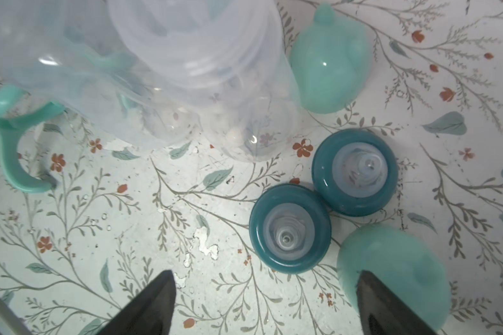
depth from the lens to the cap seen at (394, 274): 13.5 centimeters
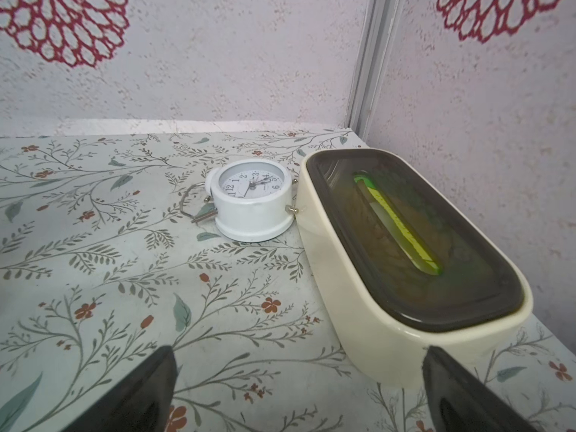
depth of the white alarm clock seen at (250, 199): 23.2 centimeters
